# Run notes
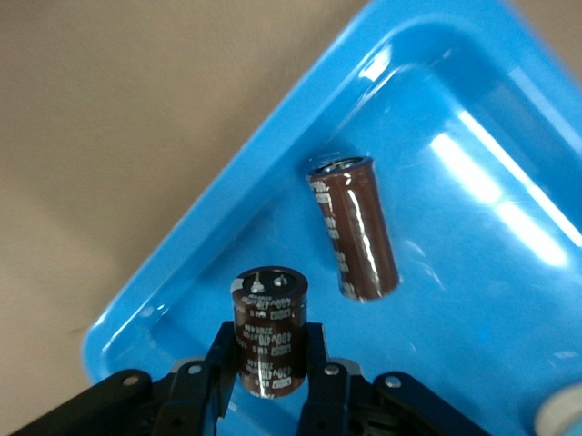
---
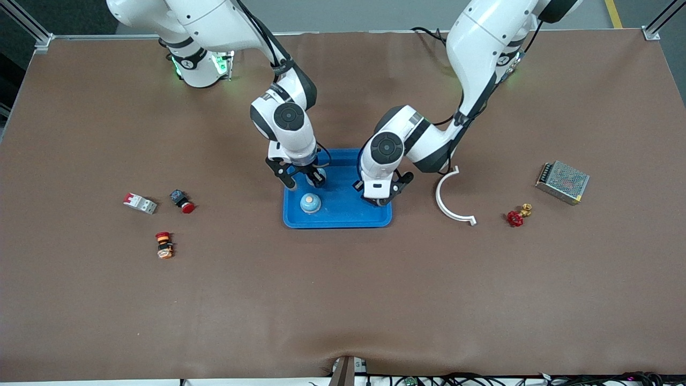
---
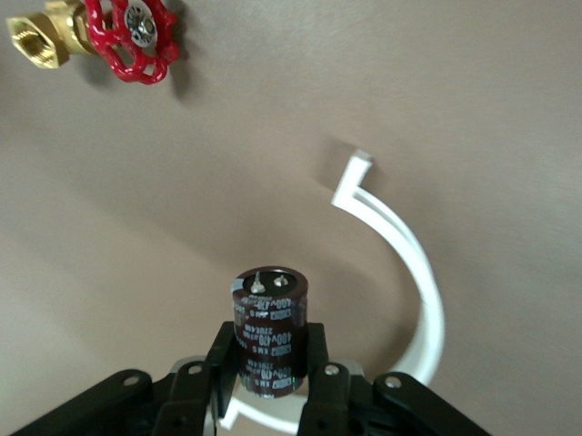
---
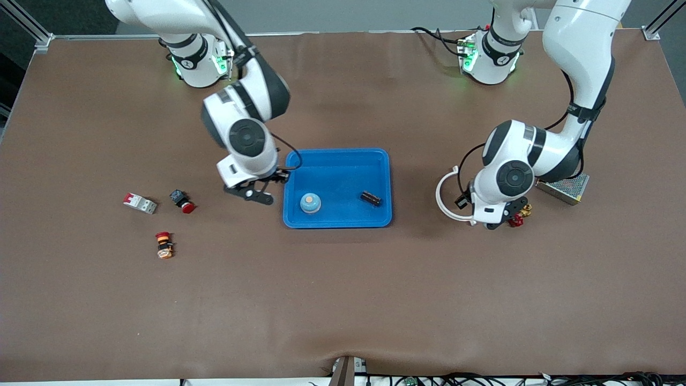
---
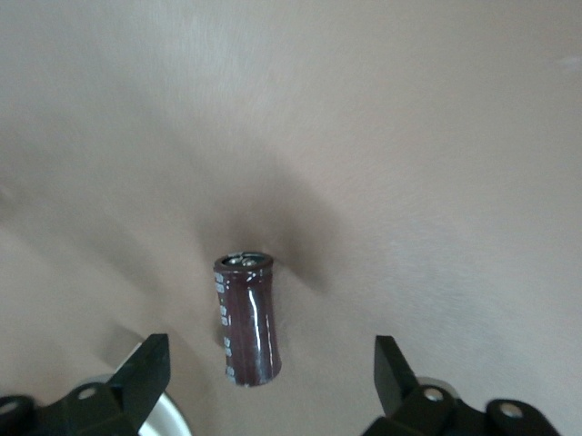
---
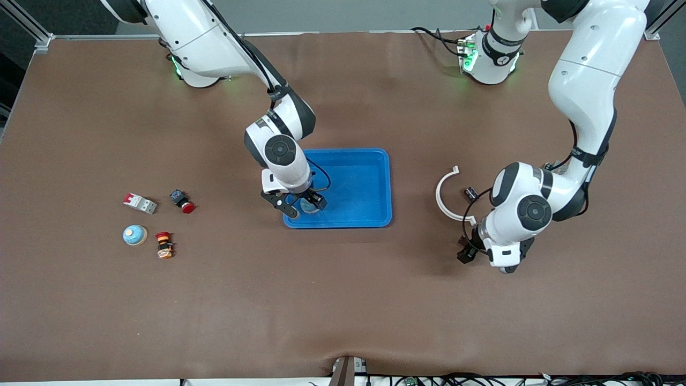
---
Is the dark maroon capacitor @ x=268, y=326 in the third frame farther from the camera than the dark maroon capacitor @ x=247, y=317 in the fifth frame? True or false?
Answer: False.
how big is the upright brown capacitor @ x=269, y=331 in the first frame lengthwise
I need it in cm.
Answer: 5.1 cm.
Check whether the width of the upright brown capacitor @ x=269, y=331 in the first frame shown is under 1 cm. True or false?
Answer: False.
